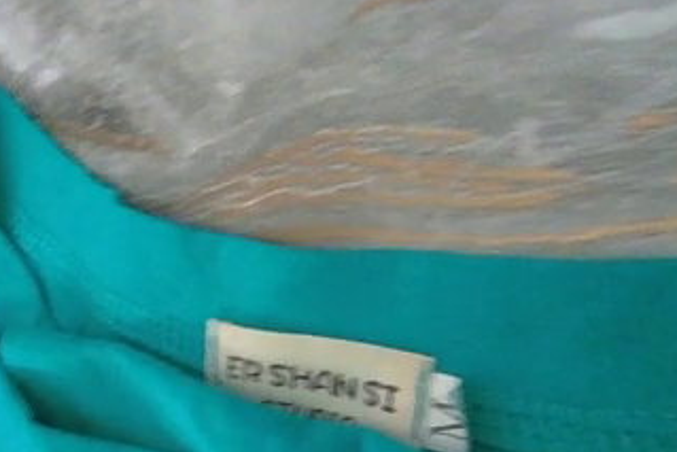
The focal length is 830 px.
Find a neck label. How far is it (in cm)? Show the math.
Pixel: (334, 387)
Opposite edges: (330, 419), (354, 339)
Apparent span = √((354 - 330)² + (419 - 339)²) = 84 px
Real span ≈ 1.2 cm
Depth = focal length · real span / apparent span = 830 · 1.2 / 84 = 11.9 cm
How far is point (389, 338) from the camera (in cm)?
11.1
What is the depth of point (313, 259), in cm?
12.0
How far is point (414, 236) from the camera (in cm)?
11.1
